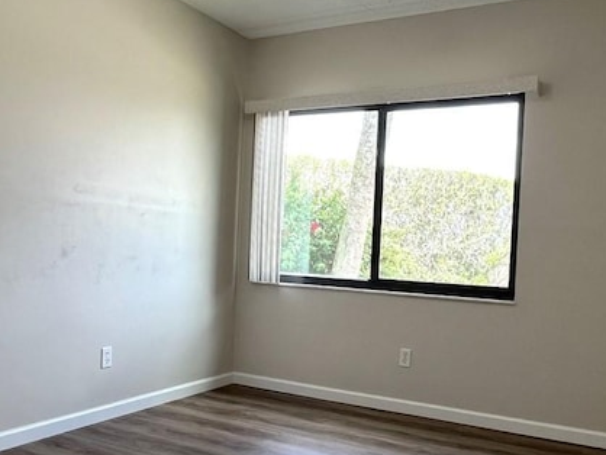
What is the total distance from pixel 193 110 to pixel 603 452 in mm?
3225

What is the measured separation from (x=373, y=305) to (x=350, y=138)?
1170 mm

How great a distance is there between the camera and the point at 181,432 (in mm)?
3219

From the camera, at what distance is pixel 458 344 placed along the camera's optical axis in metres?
3.65

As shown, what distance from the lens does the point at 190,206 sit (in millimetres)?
4055

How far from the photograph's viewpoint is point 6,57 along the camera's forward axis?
9.49 ft

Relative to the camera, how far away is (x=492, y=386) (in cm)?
354

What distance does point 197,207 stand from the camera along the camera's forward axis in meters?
4.12

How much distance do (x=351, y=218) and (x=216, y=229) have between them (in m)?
0.98

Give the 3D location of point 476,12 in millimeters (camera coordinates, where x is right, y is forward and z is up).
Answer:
(1073, 3745, 1327)

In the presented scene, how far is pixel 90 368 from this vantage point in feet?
10.9

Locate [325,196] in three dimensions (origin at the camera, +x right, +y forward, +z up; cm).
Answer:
(16, 427, 22)

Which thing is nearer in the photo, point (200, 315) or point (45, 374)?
point (45, 374)

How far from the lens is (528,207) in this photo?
351 cm

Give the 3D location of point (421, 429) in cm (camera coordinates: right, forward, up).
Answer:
(70, 346, -120)

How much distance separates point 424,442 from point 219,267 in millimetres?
1928

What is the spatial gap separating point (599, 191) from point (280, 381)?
2434 millimetres

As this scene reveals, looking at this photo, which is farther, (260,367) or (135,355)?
(260,367)

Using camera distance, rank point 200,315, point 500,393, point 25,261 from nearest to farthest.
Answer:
point 25,261 → point 500,393 → point 200,315

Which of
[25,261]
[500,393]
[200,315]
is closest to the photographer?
[25,261]

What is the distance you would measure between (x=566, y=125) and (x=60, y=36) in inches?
110

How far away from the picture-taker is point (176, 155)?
154 inches

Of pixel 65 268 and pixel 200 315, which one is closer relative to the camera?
pixel 65 268
